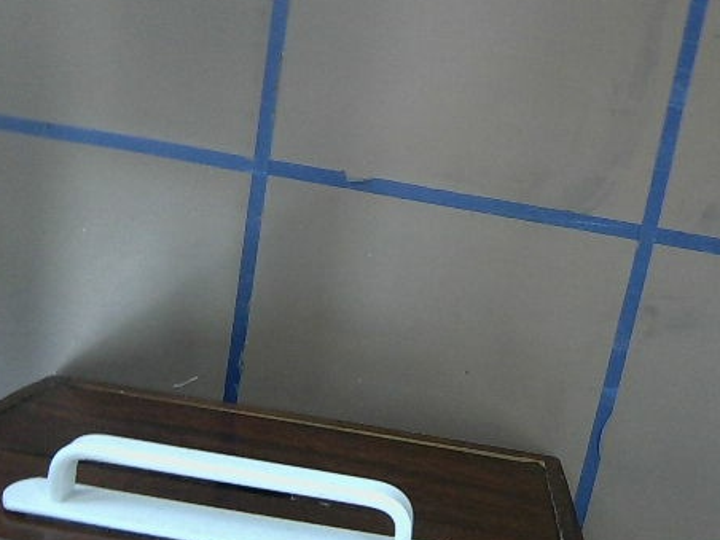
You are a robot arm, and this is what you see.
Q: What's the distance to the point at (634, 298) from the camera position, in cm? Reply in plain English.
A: Around 44.8 cm.
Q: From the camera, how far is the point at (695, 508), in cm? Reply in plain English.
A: The point at (695, 508) sits about 46.3 cm away.
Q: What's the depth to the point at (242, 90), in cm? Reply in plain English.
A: I'd say 46.7 cm.
